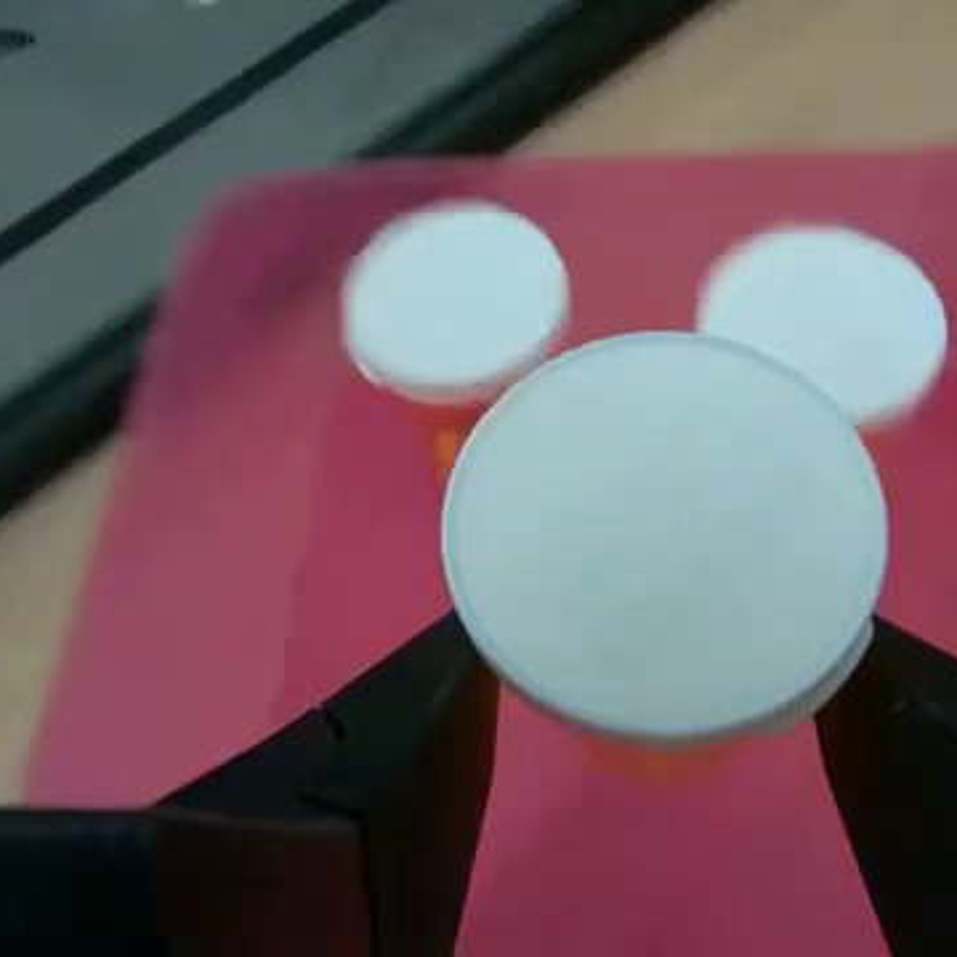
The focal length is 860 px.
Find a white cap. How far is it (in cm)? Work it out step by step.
Location: (665, 517)
Edge pixels: (450, 484), (878, 591)
Size in the image = √((878 - 450)² + (591 - 484)²) = 441 px
Real size ≈ 4.0 cm
Distance = focal length × real size / size in the image = 860 × 4.0 / 441 = 7.8 cm
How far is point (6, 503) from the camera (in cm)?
23.2
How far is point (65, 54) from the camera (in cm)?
158.9
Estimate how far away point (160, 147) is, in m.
1.456
